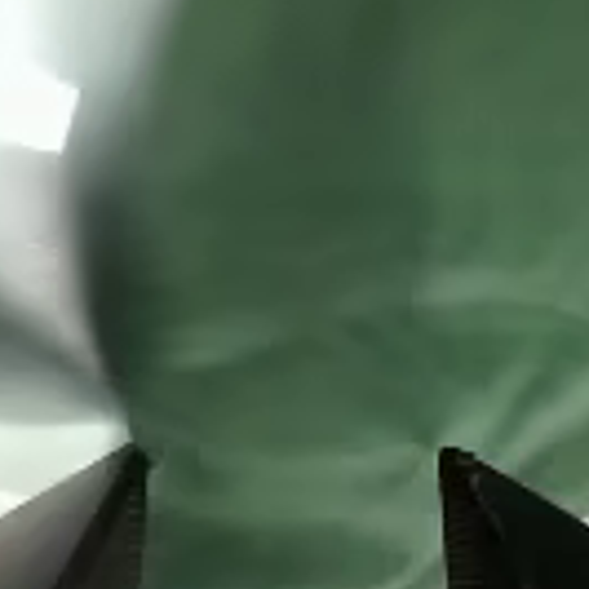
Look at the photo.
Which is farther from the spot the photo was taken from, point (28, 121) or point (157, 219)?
point (157, 219)
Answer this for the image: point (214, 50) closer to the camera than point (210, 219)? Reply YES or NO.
YES
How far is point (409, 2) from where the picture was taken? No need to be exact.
131 millimetres
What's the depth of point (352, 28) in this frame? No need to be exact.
130 millimetres
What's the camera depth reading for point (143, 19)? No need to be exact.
114 millimetres
